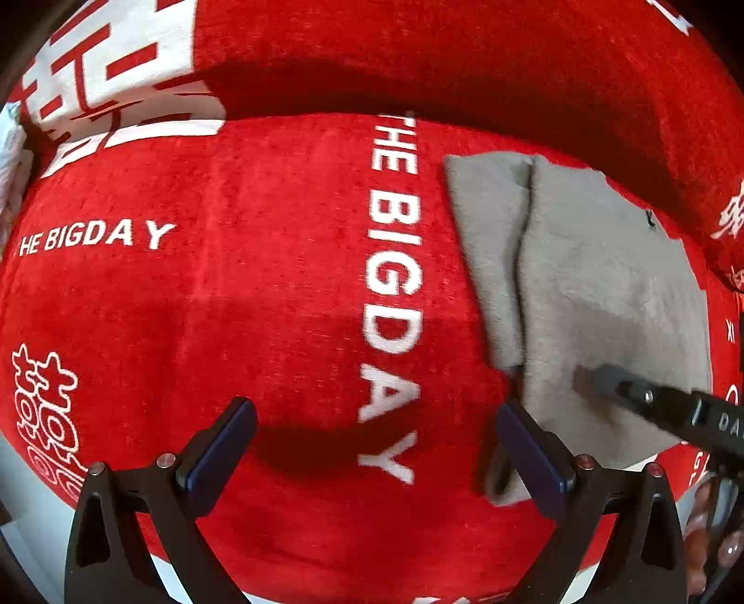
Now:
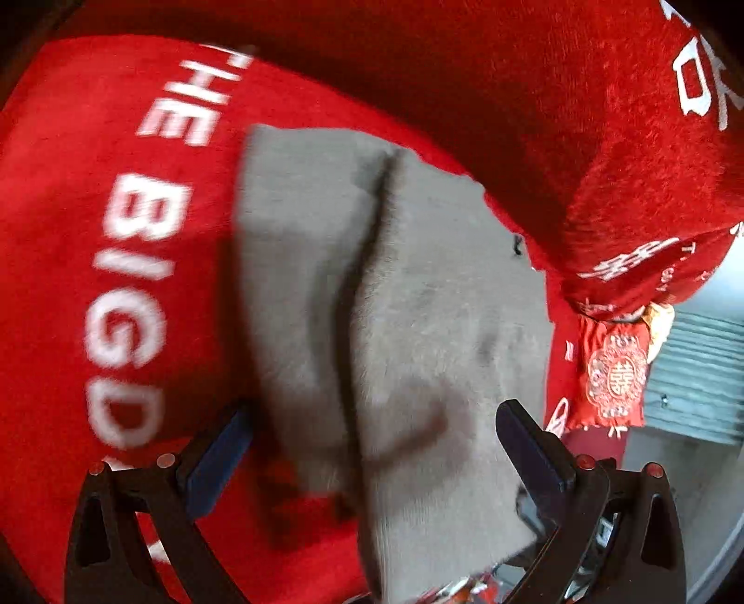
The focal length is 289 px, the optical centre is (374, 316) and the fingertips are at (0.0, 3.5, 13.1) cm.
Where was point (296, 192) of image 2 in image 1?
[483, 192]
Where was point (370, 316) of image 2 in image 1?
[532, 262]
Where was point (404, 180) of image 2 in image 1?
[540, 177]
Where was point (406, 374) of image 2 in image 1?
[569, 301]
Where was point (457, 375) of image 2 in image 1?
[611, 309]
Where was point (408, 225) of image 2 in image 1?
[549, 205]
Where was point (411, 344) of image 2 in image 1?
[569, 283]
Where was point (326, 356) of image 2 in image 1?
[511, 282]
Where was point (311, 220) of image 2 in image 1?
[497, 207]
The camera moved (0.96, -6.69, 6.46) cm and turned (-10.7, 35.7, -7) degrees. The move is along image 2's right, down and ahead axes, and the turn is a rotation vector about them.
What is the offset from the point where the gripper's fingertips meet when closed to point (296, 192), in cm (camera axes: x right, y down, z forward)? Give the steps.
In image 1: (483, 192)
Lens distortion: too large to triangulate
Depth by eye: about 11.4 cm
Right of the camera: about -3.4 cm
Down from the camera: about -5.4 cm
From the fingertips = (right, down, depth) - fingertips = (-3.4, -5.4, 11.4) - (0.0, 3.5, 13.1) = (-3.4, -8.9, -1.7) cm
Between the fingers? no
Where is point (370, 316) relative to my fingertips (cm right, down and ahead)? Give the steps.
In image 1: (532, 262)
Lens distortion: significant, but it mostly cancels in the depth
With the camera's turn undone = (532, 262) rotated by (10.7, -35.7, 7) degrees = (349, 221)
Shift in y = 221 - 316 = -95 px
Pixels from centre = 221 - 316 = -95 px
Depth = (focal length * move down - pixels from centre * move ahead) / shift = (289 * (-6.69) - (-95) * 6.46) / (-95) = (-1933.41 - (-613.7)) / (-95) = -1319.71 / (-95) = 13.9 cm
Right of the camera = (x - centre x) * depth / focal length = (370 - 374) * 13.9 / 289 = -0.2 cm
Down from the camera = (y - centre y) * depth / focal length = (316 - 316) * 13.9 / 289 = 0.0 cm
From the fingertips = (right, down, depth) - fingertips = (-0.2, 0.0, 13.9) - (0.0, 3.5, 13.1) = (-0.2, -3.5, 0.8) cm
Between the fingers? no
